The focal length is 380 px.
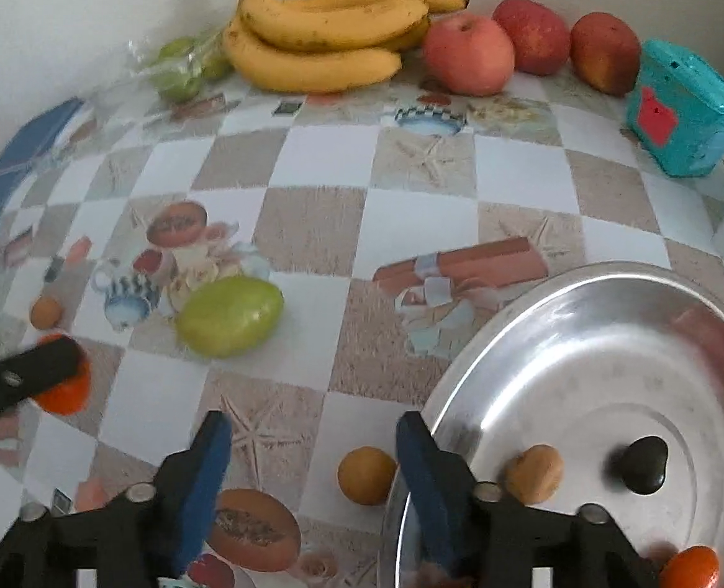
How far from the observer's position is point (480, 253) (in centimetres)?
20.1

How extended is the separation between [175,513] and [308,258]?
165mm

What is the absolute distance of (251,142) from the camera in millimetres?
268

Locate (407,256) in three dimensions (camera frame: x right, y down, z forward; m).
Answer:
(0.025, -0.020, 0.205)

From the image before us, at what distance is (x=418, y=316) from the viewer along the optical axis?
0.623ft

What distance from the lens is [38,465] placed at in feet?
0.555

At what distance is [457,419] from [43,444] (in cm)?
26.2

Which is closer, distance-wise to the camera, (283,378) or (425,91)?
(283,378)

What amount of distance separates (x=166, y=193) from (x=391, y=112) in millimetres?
183

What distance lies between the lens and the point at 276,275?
0.212m

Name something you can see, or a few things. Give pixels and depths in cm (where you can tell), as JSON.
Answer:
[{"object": "green mango", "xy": [230, 315], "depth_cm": 16.9}, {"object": "small brownish-orange fruit", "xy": [366, 475], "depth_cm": 13.8}, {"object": "orange tangerine", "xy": [692, 582]}, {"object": "teal box", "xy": [685, 110]}]

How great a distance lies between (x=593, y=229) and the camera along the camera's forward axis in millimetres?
200

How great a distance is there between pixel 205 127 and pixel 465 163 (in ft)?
0.717

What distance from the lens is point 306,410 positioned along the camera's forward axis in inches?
6.93

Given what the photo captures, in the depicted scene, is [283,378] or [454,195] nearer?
[283,378]

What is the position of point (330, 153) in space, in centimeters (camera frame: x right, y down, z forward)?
(-1.9, -9.7, 24.9)

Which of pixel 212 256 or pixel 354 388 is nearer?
pixel 354 388

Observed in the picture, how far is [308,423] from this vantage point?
0.567ft
